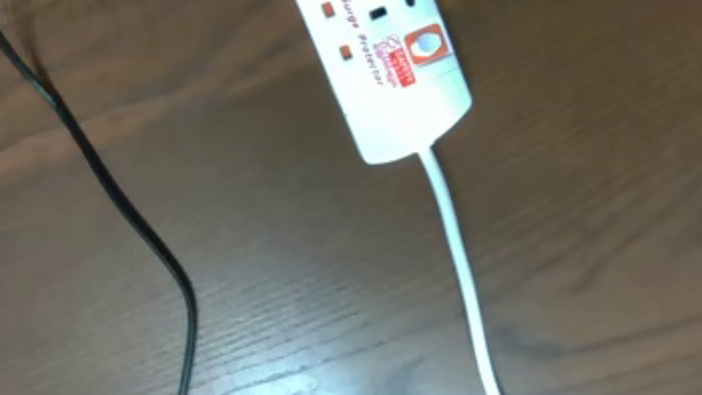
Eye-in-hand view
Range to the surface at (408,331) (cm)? 38.3
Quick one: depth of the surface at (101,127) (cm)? 36.7
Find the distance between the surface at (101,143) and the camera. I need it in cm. 36.8
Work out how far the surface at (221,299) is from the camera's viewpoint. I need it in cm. 38.0
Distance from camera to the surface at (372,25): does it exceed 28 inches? no
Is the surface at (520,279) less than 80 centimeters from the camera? yes
